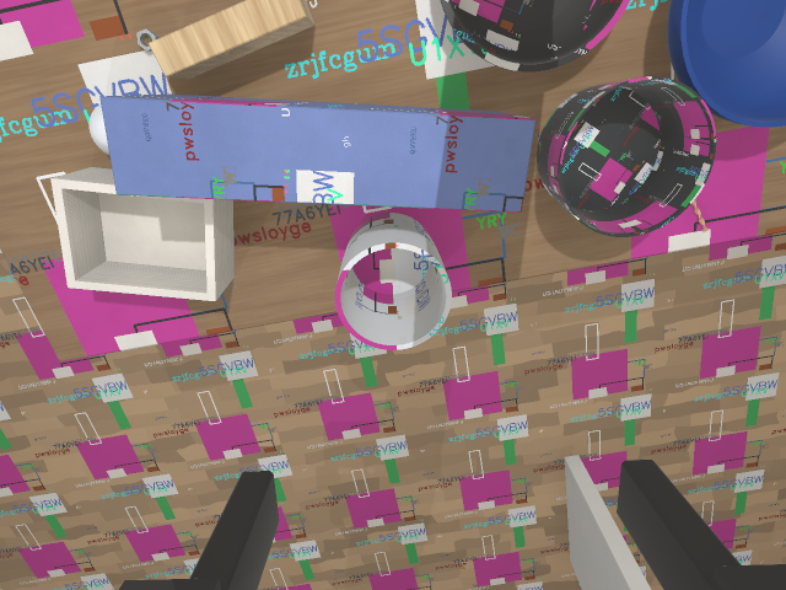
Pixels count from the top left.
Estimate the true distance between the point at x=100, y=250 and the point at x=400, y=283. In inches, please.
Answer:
10.2
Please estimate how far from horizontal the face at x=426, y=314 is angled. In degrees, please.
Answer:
89
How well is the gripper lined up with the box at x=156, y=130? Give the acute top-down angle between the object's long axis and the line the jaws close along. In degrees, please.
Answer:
5
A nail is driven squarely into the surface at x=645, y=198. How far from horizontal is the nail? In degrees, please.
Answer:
4
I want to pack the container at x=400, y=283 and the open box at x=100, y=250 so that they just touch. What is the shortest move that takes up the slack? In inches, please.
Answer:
3.8
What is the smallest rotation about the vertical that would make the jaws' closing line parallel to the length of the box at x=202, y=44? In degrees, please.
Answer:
18
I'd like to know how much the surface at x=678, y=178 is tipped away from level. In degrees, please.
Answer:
86
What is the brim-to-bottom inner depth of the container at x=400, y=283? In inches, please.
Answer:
3.6
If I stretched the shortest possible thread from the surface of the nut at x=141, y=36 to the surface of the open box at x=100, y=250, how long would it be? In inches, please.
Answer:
3.6
